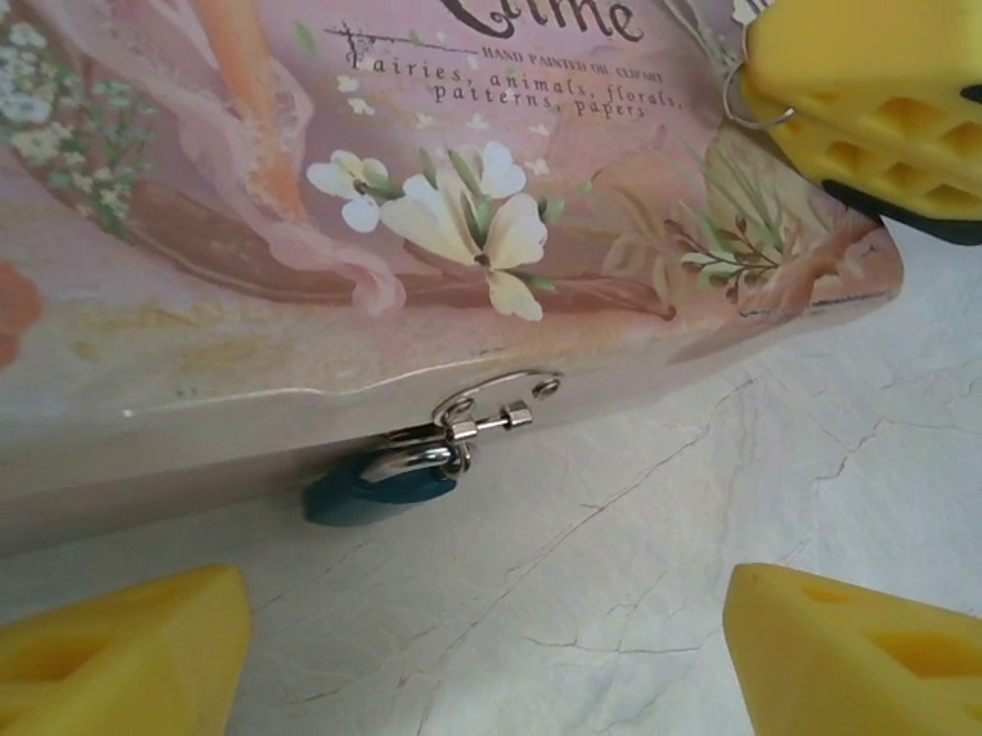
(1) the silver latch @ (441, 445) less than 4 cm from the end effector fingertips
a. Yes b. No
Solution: a
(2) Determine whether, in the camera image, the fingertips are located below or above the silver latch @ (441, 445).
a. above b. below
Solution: b
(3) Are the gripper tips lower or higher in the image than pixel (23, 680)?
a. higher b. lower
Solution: a
